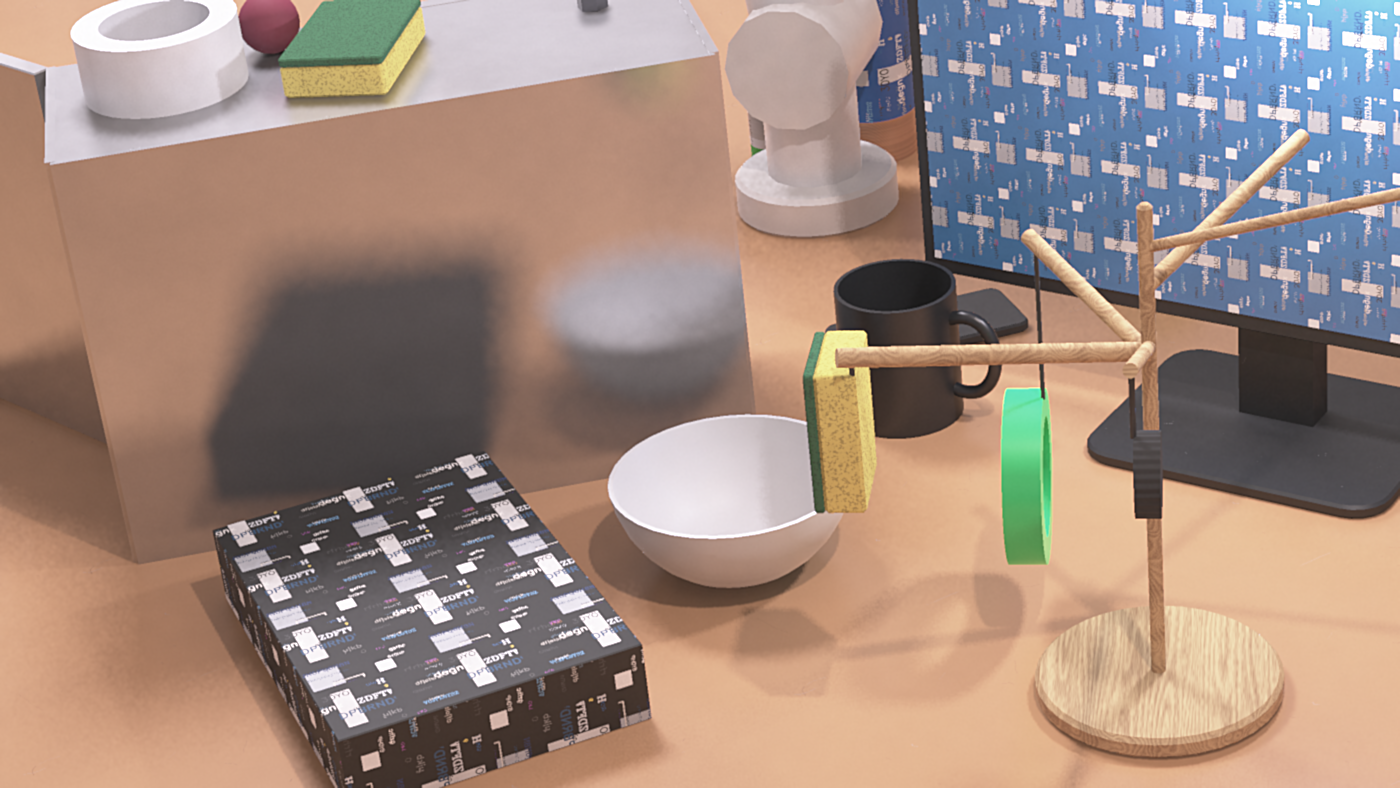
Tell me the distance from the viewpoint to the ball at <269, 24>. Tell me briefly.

About 1.99 m from the camera.

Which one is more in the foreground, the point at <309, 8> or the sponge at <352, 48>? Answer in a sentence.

The closer one is the sponge at <352, 48>.

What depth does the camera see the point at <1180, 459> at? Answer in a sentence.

I'd estimate 1.98 m.

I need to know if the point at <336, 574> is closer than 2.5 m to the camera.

Yes.

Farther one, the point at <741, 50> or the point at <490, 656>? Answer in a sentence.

The point at <741, 50> is further.

